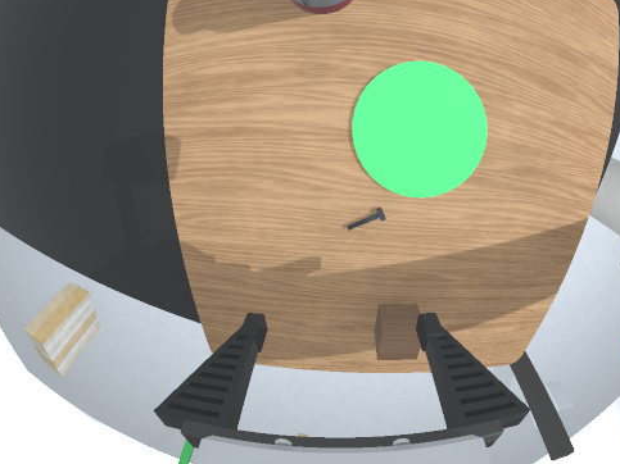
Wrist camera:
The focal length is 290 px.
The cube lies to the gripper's right.
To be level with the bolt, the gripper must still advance 8.7 cm.
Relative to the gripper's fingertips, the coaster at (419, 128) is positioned 5.2 cm to the right, 8.5 cm up and 8.6 cm forward.
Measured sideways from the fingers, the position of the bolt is 2.0 cm to the right.
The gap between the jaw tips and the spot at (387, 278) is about 10.9 cm.
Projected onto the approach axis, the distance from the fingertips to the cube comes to 6.1 cm.
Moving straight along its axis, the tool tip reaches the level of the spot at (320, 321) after 9.9 cm.
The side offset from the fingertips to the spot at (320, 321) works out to 2.0 cm to the left.
